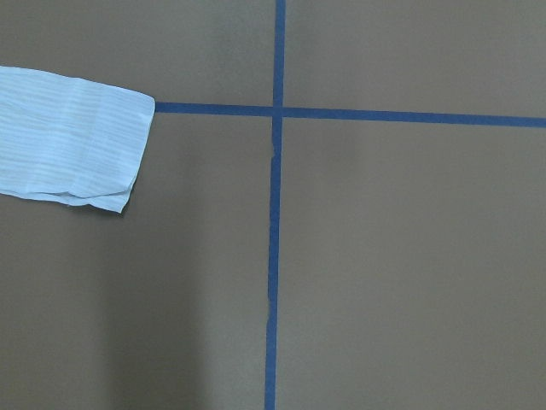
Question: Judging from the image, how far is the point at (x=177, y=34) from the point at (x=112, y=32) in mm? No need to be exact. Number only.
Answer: 63

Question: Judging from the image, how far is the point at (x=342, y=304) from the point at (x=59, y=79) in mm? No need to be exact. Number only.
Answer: 349

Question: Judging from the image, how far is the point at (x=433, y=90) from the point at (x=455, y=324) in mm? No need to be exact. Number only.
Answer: 234

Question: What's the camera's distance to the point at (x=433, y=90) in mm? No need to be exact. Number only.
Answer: 398

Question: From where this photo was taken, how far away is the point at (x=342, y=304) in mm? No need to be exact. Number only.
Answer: 384

